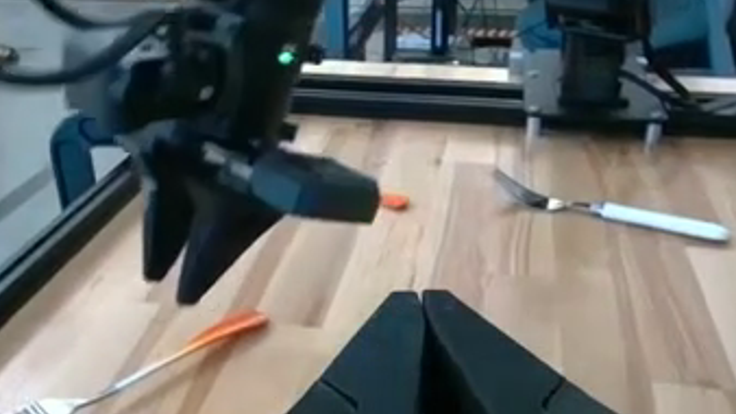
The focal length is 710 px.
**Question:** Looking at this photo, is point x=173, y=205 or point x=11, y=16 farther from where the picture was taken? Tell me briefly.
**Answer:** Point x=11, y=16 is further away.

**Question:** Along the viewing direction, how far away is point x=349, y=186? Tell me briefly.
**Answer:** That's 304 millimetres.

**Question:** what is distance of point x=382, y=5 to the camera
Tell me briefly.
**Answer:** That's 2750 millimetres.

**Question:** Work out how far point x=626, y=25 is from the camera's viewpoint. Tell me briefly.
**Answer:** Around 612 millimetres.

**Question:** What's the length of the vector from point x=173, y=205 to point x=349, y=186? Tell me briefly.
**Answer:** About 115 millimetres.

